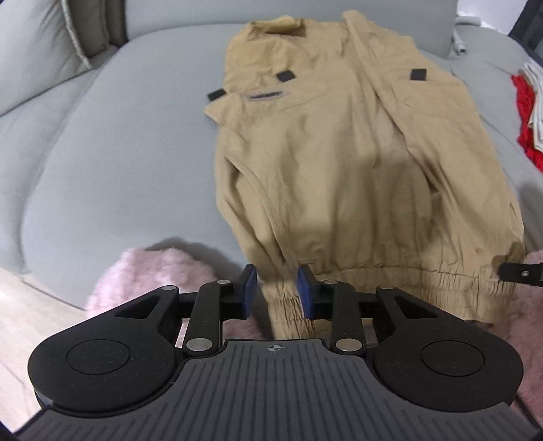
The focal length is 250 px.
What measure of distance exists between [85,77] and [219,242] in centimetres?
50.2

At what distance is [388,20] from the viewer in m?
0.420

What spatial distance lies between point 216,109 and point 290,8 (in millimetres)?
383

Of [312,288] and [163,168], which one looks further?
[163,168]

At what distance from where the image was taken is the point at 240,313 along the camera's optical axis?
92 mm

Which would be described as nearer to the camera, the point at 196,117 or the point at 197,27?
the point at 196,117

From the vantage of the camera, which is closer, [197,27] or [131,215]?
[131,215]

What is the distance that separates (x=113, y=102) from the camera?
322 millimetres

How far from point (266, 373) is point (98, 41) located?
80.5 cm

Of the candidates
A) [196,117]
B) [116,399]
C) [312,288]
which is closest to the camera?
[116,399]

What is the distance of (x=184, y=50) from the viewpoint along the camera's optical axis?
37.9 cm

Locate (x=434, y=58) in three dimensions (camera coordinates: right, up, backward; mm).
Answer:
(380, 380, -429)

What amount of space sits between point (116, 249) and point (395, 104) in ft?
1.277

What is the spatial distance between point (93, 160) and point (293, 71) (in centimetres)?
31.9

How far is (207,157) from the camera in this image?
0.284 metres

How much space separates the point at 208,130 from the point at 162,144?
2.44 inches

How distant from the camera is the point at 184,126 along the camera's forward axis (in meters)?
0.300

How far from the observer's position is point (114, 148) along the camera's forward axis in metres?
0.285

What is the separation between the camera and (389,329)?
6.8 centimetres

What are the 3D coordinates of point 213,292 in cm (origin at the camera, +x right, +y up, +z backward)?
(-2.4, -2.9, -9.0)

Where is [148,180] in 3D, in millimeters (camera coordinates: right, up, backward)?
(-150, 42, -268)

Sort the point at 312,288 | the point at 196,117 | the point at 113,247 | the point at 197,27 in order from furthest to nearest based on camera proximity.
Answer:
1. the point at 197,27
2. the point at 196,117
3. the point at 113,247
4. the point at 312,288

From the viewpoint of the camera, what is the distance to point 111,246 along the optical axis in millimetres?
236
